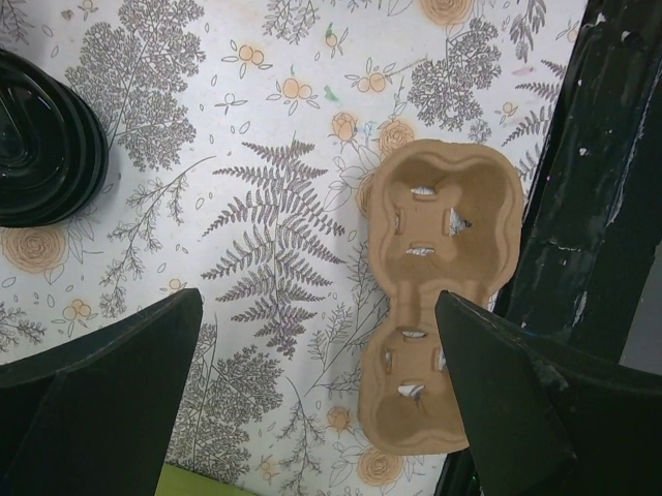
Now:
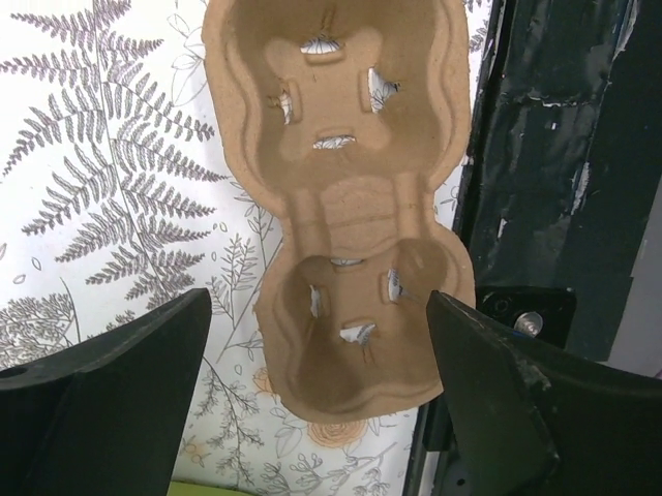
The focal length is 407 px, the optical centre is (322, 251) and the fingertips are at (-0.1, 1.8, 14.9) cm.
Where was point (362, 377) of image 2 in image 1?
[418, 422]
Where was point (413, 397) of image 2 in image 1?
[454, 443]
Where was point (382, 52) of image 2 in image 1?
[461, 200]
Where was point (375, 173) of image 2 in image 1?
[453, 278]
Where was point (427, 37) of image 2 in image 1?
[498, 201]
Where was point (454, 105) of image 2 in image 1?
[510, 245]
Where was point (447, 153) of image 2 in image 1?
[501, 273]
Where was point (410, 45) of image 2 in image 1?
[484, 203]
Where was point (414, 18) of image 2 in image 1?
[490, 188]
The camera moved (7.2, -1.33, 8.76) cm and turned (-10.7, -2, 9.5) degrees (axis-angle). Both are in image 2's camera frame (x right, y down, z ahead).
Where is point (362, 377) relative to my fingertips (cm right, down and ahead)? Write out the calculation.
In image 1: (418, 422)
Lens distortion: small
Without the rotation = (418, 422) rotated by (10.7, 2, -9.5) degrees = (447, 322)
Parallax in x = 447 - 362 = 85 px
Pixels from centre = 447 - 322 = 125 px
Depth = (focal length * move right - pixels from centre * move ahead) / parallax = (407 * 7.2 - 125 * 8.76) / 85 = (2930.4 - 1095) / 85 = 1835.4 / 85 = 21.6 cm
Right of the camera = (x - centre x) * depth / focal length = (362 - 322) * 21.6 / 407 = 2.1 cm
Down from the camera = (y - centre y) * depth / focal length = (377 - 251) * 21.6 / 407 = 6.7 cm
From the fingertips = (right, down, depth) - fingertips = (2.1, 6.7, 21.6) - (-0.1, 1.8, 14.9) = (2.2, 4.9, 6.7) cm
Between the fingers? no
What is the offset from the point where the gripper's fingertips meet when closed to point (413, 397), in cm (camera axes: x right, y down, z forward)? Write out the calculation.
In image 1: (454, 443)
Lens distortion: small
Without the rotation = (454, 443) rotated by (10.7, 2, -9.5) degrees = (484, 335)
Parallax in x = 484 - 413 = 71 px
Pixels from centre = 484 - 322 = 162 px
Depth = (focal length * move right - pixels from centre * move ahead) / parallax = (407 * 7.2 - 162 * 8.76) / 71 = (2930.4 - 1419.12) / 71 = 1511.28 / 71 = 21.3 cm
Right of the camera = (x - centre x) * depth / focal length = (413 - 322) * 21.3 / 407 = 4.8 cm
Down from the camera = (y - centre y) * depth / focal length = (397 - 251) * 21.3 / 407 = 7.6 cm
From the fingertips = (right, down, depth) - fingertips = (4.8, 7.6, 21.3) - (-0.1, 1.8, 14.9) = (4.9, 5.8, 6.4) cm
Between the fingers? no
